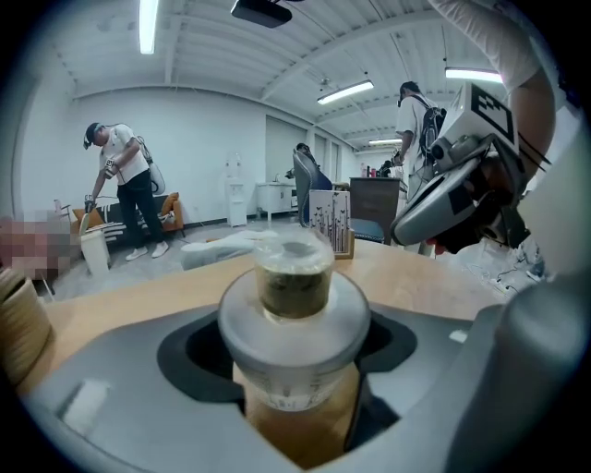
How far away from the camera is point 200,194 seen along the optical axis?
2358 millimetres

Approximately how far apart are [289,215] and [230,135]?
7.770 ft

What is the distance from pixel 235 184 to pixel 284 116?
2.628 metres

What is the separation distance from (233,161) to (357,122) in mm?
4229

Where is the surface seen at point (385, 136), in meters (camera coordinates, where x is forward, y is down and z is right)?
(3.915, -3.601, 3.353)

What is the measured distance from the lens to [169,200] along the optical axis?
61.95 inches

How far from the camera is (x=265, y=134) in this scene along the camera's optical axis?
299.6 cm

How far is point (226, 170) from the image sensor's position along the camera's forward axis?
220.1 centimetres

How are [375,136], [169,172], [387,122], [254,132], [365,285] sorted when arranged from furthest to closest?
[375,136] → [387,122] → [254,132] → [169,172] → [365,285]

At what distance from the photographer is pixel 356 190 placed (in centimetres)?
128.4

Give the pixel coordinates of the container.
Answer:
[294, 305]

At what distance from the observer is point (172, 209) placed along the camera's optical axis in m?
1.619

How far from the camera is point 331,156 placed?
4813 mm

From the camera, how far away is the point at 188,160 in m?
2.040

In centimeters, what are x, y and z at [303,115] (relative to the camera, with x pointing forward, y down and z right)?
(330.2, -347.2, 28.2)

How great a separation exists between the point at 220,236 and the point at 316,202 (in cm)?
195.5

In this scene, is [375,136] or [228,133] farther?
[375,136]

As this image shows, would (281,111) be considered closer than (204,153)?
No
